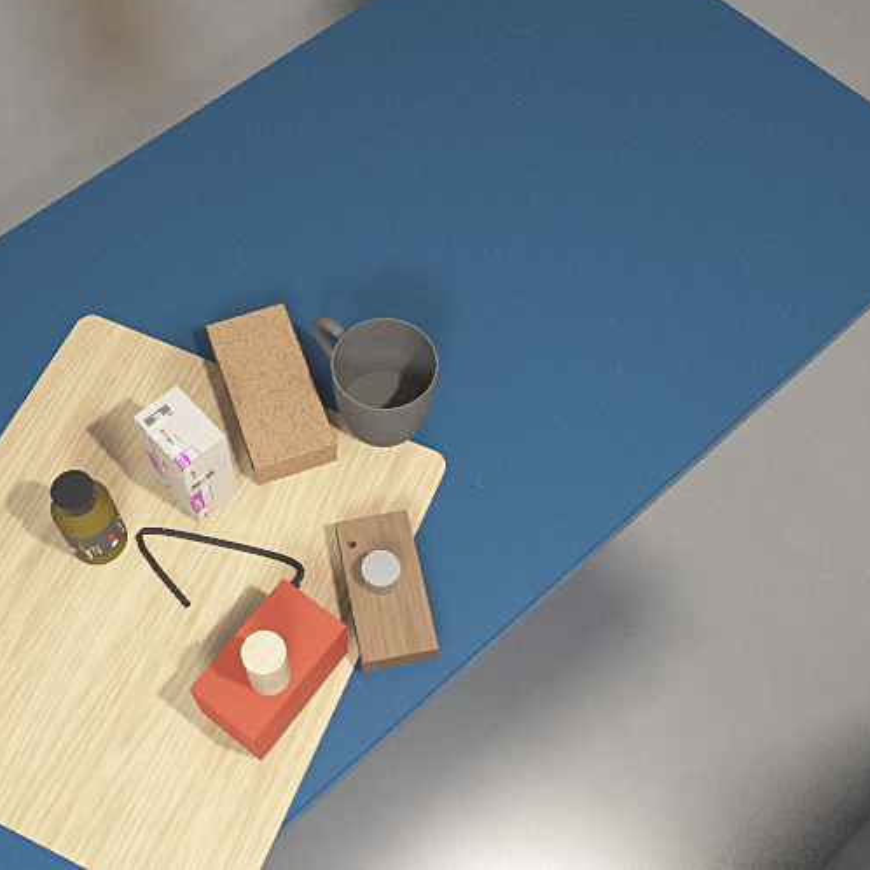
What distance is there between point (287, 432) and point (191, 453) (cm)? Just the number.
10.3

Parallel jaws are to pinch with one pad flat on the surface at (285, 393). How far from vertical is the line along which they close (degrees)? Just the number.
0

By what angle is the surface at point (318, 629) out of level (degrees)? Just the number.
0

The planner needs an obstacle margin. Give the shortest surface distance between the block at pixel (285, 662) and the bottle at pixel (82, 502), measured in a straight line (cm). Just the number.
12.5

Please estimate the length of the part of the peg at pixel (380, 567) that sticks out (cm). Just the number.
1.9

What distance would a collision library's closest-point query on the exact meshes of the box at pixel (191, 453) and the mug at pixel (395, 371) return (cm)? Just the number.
9.2

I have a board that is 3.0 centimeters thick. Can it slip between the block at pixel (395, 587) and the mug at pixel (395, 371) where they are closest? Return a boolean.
True

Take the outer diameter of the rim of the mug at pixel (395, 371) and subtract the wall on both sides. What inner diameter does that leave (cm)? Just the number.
7.6

